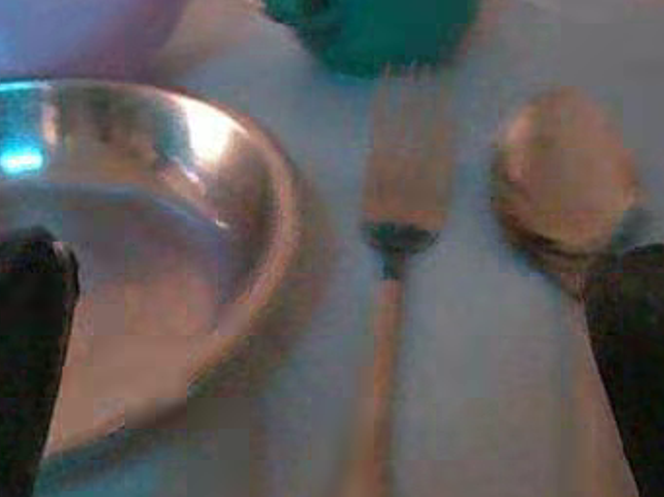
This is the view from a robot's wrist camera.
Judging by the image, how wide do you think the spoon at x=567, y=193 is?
1.8 inches

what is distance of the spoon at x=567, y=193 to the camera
8.3 inches

